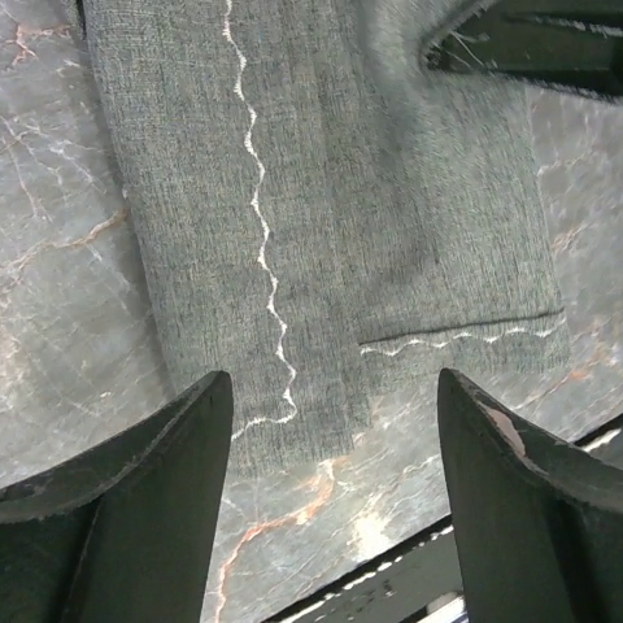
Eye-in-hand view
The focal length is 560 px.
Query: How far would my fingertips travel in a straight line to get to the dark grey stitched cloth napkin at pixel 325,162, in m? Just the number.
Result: 0.118
